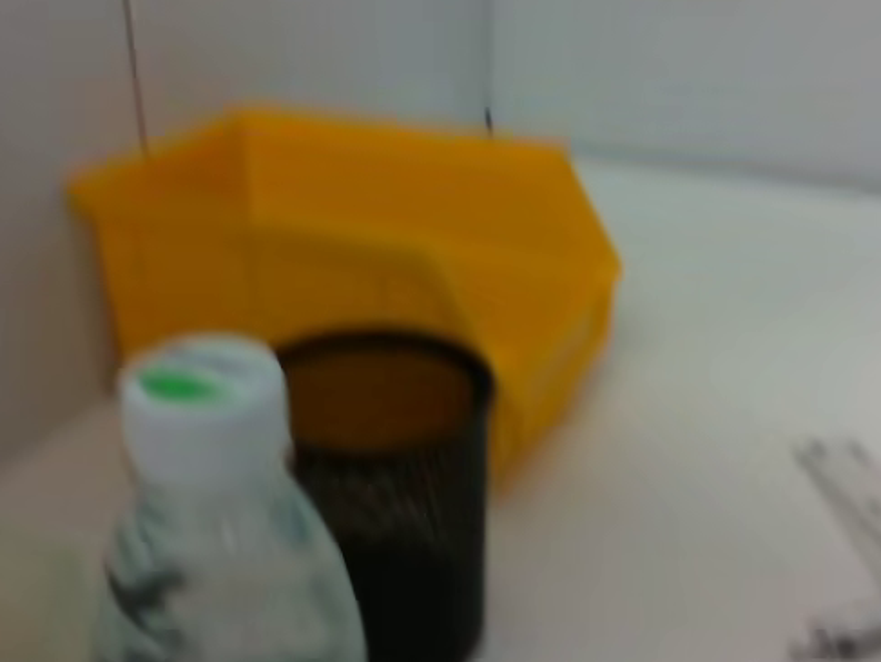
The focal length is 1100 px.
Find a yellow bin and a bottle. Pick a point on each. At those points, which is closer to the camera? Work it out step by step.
Yellow bin: pixel (278, 227), depth ~ 44.5 cm
Bottle: pixel (229, 617), depth ~ 22.0 cm
Comparison: 22.0 < 44.5
Closer: bottle
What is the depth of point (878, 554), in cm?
42.6
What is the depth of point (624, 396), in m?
0.537
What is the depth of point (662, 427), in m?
0.512
